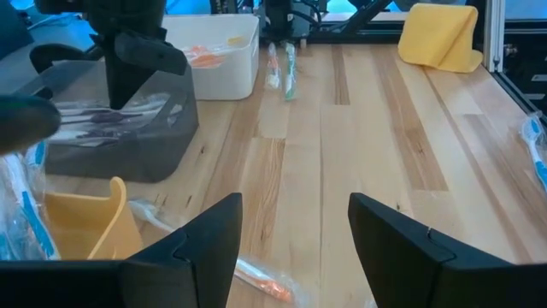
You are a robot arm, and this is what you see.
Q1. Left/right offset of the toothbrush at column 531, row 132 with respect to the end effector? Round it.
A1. right by 11 in

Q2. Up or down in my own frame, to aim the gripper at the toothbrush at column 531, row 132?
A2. down

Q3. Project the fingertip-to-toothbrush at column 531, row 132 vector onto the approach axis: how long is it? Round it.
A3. 8 in

